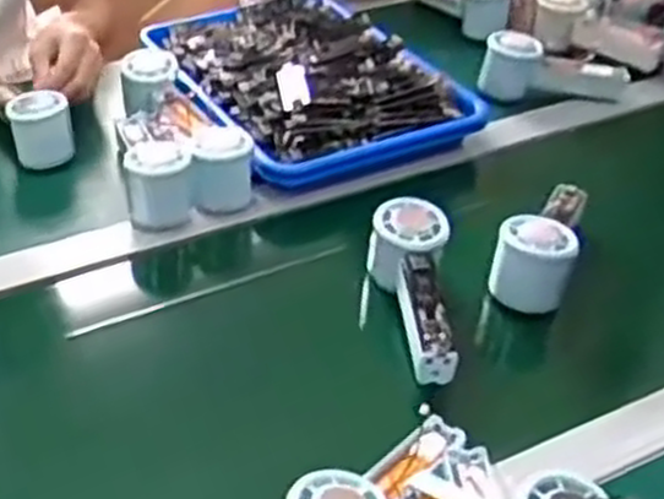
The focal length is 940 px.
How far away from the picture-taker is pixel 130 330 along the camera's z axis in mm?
1439

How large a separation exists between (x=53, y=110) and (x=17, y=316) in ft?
2.286

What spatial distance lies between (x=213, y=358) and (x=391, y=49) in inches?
24.18

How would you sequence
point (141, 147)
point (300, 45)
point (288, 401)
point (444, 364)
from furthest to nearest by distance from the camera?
point (288, 401)
point (300, 45)
point (141, 147)
point (444, 364)

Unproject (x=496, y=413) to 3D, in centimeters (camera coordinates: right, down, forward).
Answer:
(14.0, 14.0, 85.5)

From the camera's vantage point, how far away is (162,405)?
1481 mm

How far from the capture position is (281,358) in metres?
1.368

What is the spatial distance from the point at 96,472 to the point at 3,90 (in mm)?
808

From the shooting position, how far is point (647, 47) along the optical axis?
1.092 metres

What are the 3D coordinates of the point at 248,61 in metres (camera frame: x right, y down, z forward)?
(-0.088, -0.197, 0.978)

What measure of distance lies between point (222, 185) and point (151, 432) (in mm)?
766

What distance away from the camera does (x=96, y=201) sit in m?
0.853

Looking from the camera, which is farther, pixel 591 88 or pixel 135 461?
pixel 135 461

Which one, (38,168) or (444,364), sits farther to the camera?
(38,168)

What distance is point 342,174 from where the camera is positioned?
2.888 feet

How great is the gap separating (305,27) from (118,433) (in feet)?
2.546

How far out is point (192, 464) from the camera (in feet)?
4.893

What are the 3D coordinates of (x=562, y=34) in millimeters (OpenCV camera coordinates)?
(270, -253, 1128)

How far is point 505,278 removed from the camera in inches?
30.51

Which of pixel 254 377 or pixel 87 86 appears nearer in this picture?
pixel 87 86

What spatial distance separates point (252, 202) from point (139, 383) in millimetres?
702

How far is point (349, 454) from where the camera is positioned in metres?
1.361

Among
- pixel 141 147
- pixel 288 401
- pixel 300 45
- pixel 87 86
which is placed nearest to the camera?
pixel 141 147
